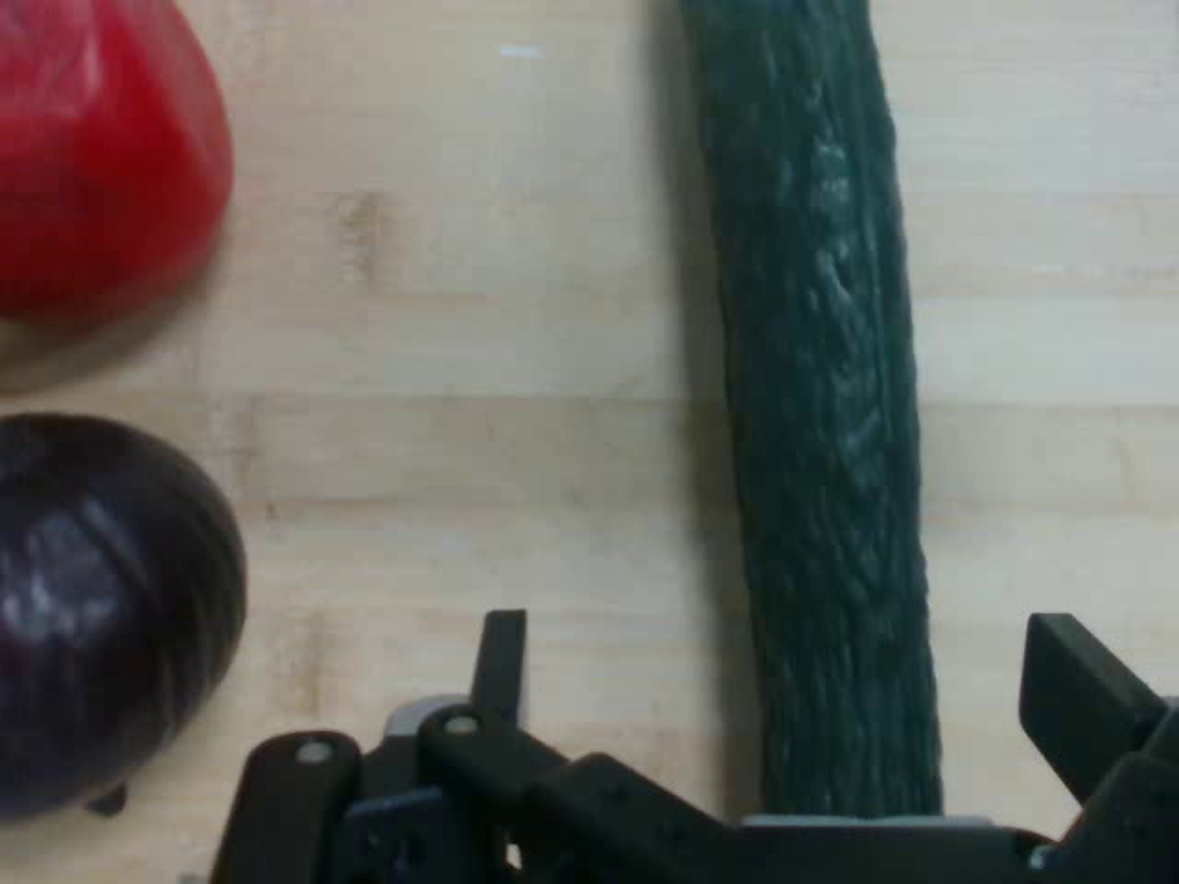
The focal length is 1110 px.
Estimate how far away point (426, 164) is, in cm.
25.8
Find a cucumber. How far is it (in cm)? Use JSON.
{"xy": [822, 369], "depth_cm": 21.2}
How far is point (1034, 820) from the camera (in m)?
0.24
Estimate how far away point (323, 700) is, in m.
0.24
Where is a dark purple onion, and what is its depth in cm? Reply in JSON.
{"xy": [93, 610], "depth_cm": 18.2}
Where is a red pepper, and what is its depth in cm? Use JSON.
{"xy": [93, 168], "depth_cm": 20.0}
